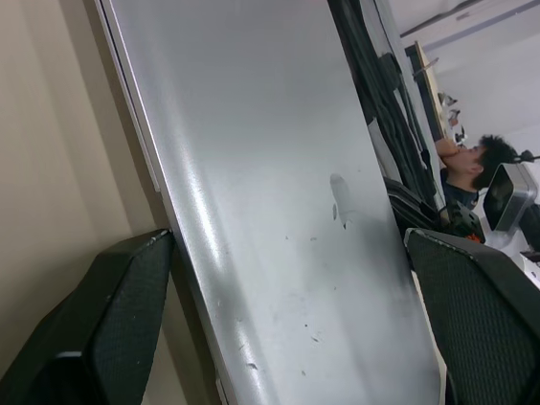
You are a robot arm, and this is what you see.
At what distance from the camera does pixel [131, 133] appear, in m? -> ~0.094 m
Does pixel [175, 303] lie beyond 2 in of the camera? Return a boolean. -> true
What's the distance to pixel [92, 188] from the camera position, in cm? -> ~8.8 cm
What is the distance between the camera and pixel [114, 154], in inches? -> ~3.6 in
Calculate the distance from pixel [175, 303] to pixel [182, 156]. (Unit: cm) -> ~3.7 cm
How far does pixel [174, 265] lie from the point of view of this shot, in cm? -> ~9.6 cm
